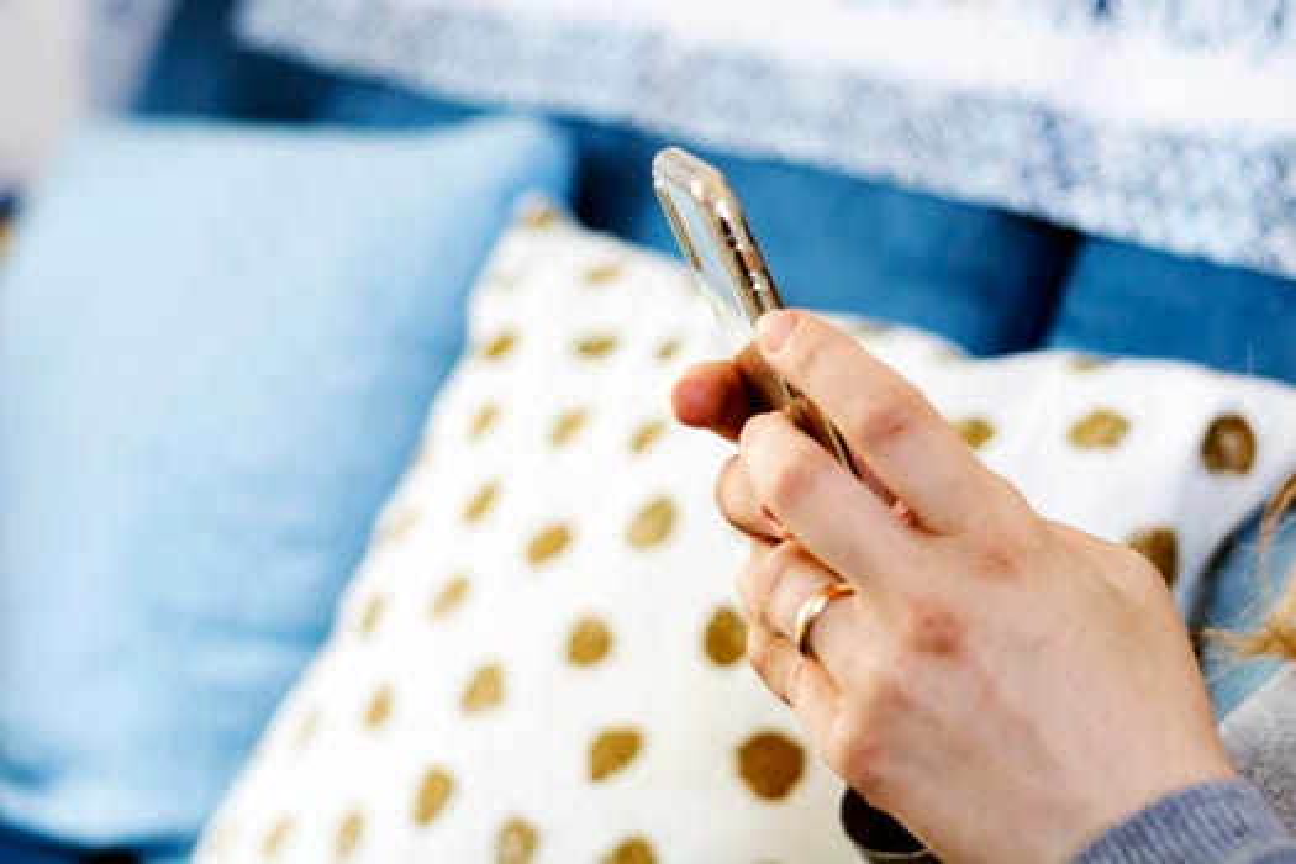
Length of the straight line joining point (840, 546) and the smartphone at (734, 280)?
9.7 centimeters.
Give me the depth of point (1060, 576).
68.7 centimeters.
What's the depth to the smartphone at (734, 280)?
74.7 centimeters.
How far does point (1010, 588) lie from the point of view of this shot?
67.9 centimeters.
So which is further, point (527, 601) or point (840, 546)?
Point (527, 601).
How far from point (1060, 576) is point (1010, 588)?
1.6 centimeters.
